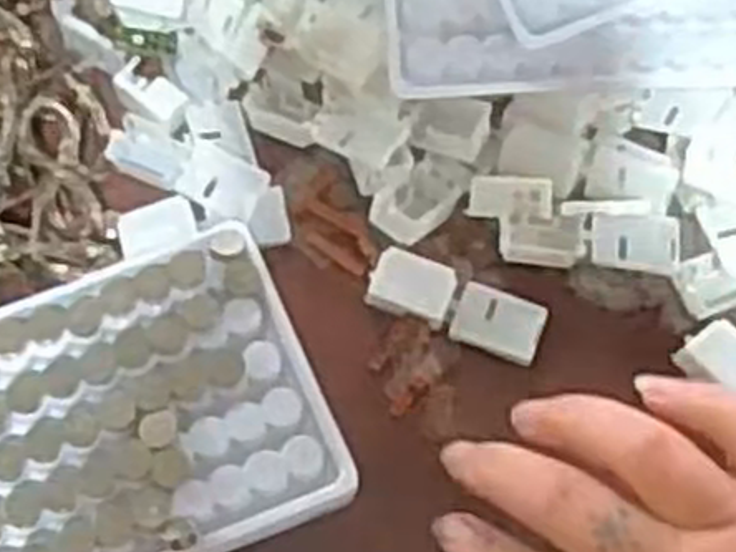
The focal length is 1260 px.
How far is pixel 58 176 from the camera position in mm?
403

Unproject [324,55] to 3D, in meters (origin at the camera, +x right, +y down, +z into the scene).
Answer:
(-0.015, -0.073, 0.416)

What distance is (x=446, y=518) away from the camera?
1.237 ft

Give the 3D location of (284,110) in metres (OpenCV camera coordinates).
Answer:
(-0.029, -0.057, 0.426)

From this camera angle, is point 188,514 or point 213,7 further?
point 213,7

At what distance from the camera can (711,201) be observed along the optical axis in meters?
0.412

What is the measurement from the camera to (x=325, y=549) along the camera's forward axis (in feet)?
1.238

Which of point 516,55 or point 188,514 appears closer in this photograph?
point 188,514

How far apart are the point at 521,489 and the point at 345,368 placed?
0.252 feet

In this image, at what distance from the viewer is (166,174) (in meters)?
0.409

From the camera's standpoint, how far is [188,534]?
356mm

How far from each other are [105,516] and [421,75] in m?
0.167

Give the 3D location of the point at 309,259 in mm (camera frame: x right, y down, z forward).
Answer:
(-19, -5, 410)

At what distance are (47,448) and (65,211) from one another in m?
0.081

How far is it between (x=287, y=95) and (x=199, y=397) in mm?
113

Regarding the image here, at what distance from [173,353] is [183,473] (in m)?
0.036

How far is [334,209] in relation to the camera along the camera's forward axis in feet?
1.376

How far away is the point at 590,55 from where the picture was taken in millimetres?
398

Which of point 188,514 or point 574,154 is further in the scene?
point 574,154

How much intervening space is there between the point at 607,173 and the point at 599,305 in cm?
4.3

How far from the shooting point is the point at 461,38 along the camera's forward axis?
40.0 centimetres
